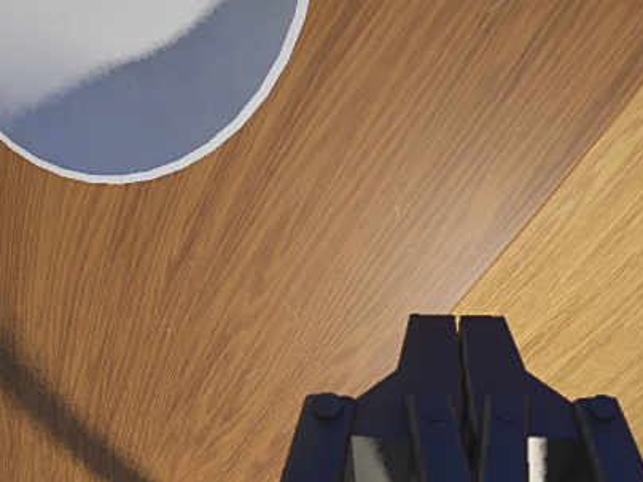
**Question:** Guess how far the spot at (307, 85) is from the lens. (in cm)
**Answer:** approx. 18.5 cm

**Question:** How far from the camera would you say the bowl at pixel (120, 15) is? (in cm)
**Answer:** approx. 17.7 cm

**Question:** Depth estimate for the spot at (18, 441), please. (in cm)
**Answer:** approx. 36.4 cm

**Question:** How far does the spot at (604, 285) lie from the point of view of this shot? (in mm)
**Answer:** approx. 1078 mm

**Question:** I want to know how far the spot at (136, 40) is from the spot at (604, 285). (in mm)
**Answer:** approx. 1165 mm

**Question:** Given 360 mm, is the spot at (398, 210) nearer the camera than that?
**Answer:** yes

